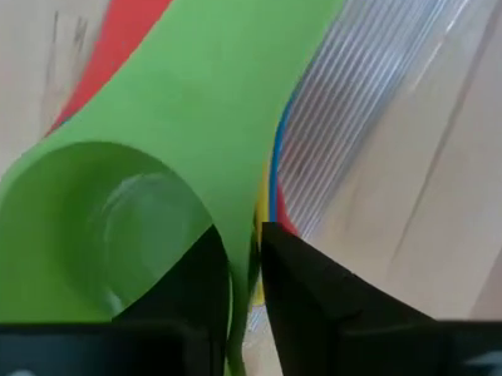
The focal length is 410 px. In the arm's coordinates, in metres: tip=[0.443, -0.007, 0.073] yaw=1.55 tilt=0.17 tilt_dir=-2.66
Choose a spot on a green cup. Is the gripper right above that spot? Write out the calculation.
Green cup: at (102, 229)
Where the gripper would land: (243, 241)
Error right in the image: about -0.049 m
Error up in the image: about -0.008 m (as if seen from straight overhead; perspective puts the point's pixel above the landing spot)
Image right, in the arm's axes = (cos(yaw), sin(yaw)) = (cos(1.55), sin(1.55)) = (0.021, 1.000)
Image up, in the arm's axes = (-sin(yaw), cos(yaw)) = (-1.000, 0.021)
Move = error right * image right + error up * image up = -0.049 * (0.021, 1.000) + (-0.008) * (-1.000, 0.021) = (0.007, -0.049) m
New position = tip + move = (0.443, -0.007) + (0.007, -0.049) = (0.450, -0.056) m
Length of the move = sqrt(0.007^2 + (-0.049)^2) = 0.049 m
Lined up (within 0.02 m)? 0.049 >= 0.02, so no
